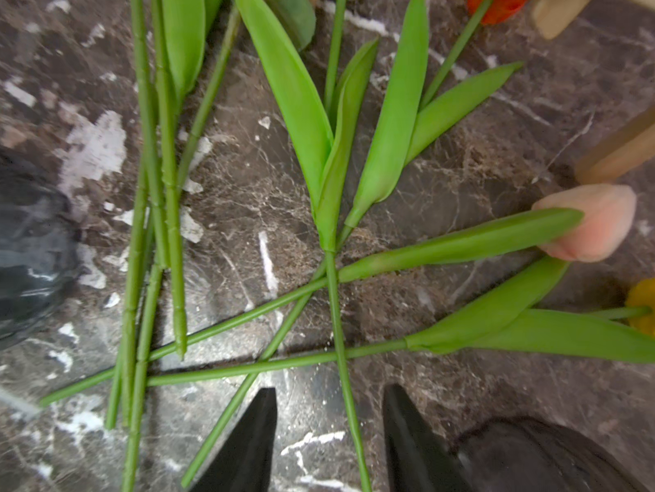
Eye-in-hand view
Measure the surface at column 412, row 293 to the surface at column 320, row 333, straight line. Answer: About 5.7cm.
i need the depth for the surface at column 363, row 230 Answer: About 15.7cm.
Looking at this photo, what's the depth of the surface at column 229, row 108? Answer: About 15.5cm.
